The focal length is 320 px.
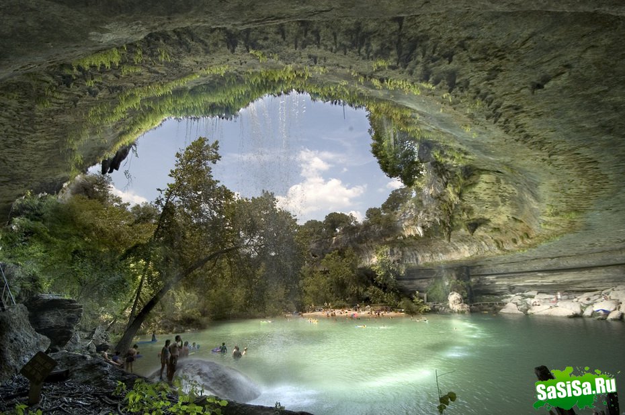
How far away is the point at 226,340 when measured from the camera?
17.1 meters

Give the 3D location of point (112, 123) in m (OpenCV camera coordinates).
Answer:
(-4.23, -1.77, 6.79)

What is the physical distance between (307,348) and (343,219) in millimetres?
17734

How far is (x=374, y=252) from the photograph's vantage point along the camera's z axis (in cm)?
2588

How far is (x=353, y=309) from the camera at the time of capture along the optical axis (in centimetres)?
2762

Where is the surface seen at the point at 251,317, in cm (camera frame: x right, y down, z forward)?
(-513, 921, 2678)

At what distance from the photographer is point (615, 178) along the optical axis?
6930 millimetres

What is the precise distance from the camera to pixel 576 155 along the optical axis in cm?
633

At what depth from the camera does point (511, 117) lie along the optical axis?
5.62 m

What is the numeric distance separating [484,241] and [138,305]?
16045mm

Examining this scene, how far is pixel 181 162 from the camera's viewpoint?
1198cm

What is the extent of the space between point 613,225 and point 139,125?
14505 millimetres

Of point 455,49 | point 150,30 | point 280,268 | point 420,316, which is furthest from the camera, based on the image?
point 420,316

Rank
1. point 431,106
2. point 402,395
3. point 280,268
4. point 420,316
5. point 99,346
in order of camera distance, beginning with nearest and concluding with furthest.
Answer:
1. point 431,106
2. point 402,395
3. point 99,346
4. point 280,268
5. point 420,316

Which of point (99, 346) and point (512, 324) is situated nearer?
point (99, 346)

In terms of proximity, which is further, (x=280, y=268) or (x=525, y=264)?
(x=525, y=264)

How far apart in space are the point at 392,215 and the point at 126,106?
19.3 metres

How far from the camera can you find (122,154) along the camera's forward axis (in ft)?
34.8

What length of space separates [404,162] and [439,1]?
1016 cm

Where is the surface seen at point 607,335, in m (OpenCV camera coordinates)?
(12.24, 5.30, 13.31)

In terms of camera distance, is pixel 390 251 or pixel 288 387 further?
pixel 390 251

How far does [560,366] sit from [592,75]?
9.47 m

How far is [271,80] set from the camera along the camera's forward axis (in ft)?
20.7
